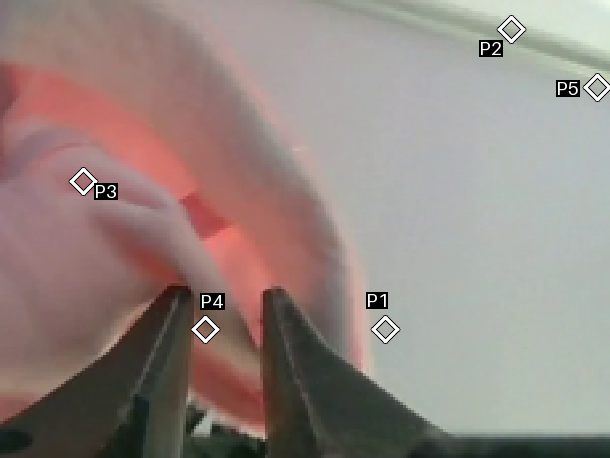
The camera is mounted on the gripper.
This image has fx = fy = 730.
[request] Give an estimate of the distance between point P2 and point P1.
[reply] My estimate is 42.9 centimeters.
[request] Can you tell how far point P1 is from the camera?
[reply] 100.7 centimeters.
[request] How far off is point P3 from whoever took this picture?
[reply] The depth is 14.5 centimeters.
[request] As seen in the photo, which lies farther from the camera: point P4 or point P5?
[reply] Point P5 sits farther back.
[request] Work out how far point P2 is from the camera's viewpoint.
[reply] Somewhere near 96.6 centimeters.
